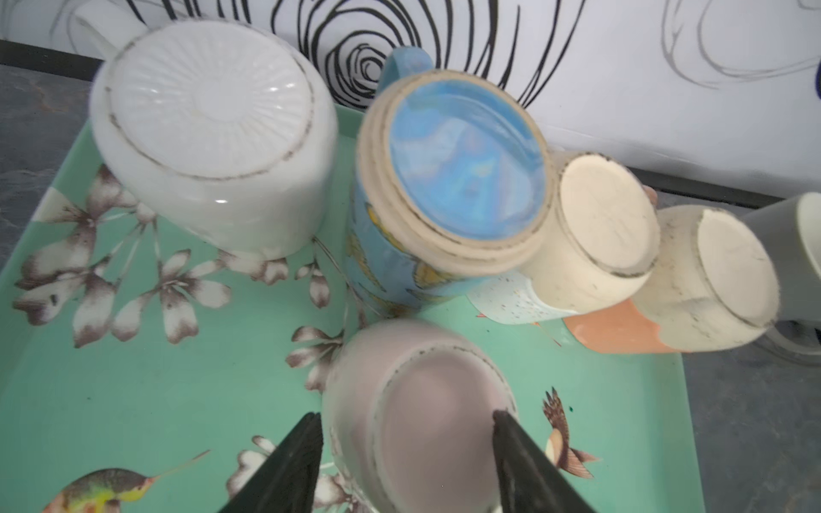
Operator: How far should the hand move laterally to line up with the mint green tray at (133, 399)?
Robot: About 14.6 cm to the left, I think.
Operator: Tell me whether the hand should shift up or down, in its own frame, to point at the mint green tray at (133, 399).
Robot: It's down.
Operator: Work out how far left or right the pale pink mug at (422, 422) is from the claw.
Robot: About 0.5 cm to the right.
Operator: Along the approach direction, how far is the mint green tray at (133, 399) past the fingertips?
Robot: Something like 4.3 cm.
